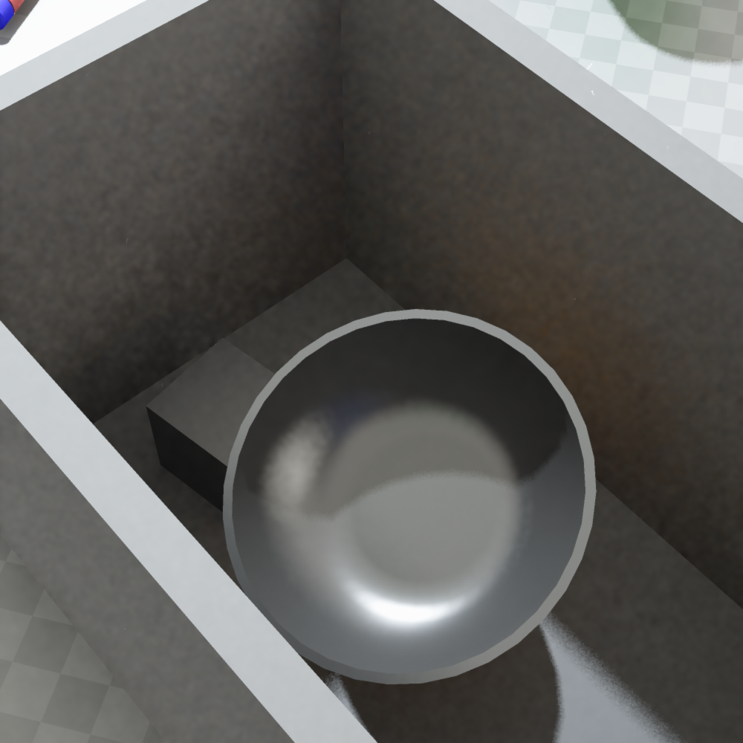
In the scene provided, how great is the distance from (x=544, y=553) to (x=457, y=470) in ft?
0.136

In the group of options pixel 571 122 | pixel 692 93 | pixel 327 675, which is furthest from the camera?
pixel 692 93

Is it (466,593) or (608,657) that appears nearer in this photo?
(466,593)

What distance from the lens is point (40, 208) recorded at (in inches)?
16.96

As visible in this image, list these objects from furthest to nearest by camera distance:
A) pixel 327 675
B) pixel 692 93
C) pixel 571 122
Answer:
pixel 692 93
pixel 327 675
pixel 571 122

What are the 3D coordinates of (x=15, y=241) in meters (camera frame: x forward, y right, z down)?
(0.433, -0.116, -0.042)

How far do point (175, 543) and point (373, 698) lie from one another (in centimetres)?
17.6

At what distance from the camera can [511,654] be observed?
18.52 inches

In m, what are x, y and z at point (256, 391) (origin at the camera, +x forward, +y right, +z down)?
(0.488, -0.042, 0.007)

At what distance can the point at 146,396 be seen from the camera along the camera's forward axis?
21.10 inches

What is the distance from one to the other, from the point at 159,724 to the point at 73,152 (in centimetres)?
19.1

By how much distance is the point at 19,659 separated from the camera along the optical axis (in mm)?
473

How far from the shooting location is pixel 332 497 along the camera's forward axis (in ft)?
1.393

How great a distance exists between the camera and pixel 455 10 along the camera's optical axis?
0.420 metres

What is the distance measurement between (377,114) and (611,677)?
8.66 inches

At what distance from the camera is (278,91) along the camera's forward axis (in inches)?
18.72

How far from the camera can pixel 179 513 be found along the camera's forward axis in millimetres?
504

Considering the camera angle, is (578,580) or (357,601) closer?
(357,601)

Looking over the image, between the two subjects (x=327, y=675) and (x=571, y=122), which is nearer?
(x=571, y=122)

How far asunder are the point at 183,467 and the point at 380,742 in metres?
0.126

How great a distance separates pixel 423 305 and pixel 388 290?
0.079ft

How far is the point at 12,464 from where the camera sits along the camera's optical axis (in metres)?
0.379

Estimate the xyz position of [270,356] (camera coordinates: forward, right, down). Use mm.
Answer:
(548, -42, -6)
